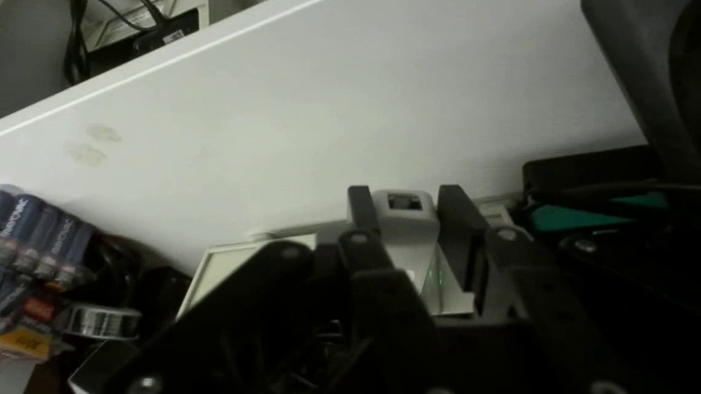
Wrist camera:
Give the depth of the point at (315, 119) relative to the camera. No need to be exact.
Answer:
Approximately 10in
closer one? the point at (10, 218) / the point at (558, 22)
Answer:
The point at (558, 22)
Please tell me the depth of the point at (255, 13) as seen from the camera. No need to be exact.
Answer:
Approximately 8in
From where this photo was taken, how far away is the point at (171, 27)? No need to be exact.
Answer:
Approximately 17in
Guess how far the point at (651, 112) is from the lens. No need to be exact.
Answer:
Approximately 7in
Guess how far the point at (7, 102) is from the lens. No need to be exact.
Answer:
Approximately 18in
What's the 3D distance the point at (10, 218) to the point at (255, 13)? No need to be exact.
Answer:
Approximately 9in
